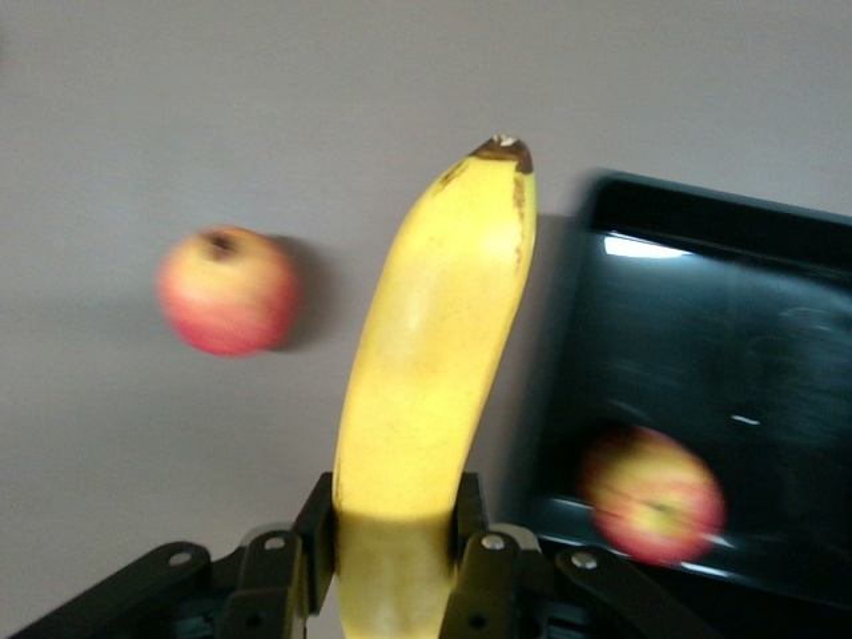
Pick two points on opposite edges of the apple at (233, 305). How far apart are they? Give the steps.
Real size ≈ 7.5 cm
Edges: (211, 228), (247, 354)
Size in the image = sqrt((247 - 211)^2 + (354 - 228)^2) = 131 px
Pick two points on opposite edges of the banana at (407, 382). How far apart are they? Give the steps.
Real size ≈ 3.5 cm
Edges: (352, 369), (485, 401)
Size in the image = sqrt((485 - 352)^2 + (401 - 369)^2) = 137 px
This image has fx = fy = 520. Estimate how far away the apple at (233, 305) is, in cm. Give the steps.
Depth = focal length * real size / size in the image = 520 * 7.5 / 131 = 29.8 cm
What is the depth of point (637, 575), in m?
0.105
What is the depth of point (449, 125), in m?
0.332
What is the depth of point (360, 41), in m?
0.330
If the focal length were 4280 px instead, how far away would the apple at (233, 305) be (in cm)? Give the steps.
Depth = focal length * real size / size in the image = 4280 * 7.5 / 131 = 245.0 cm
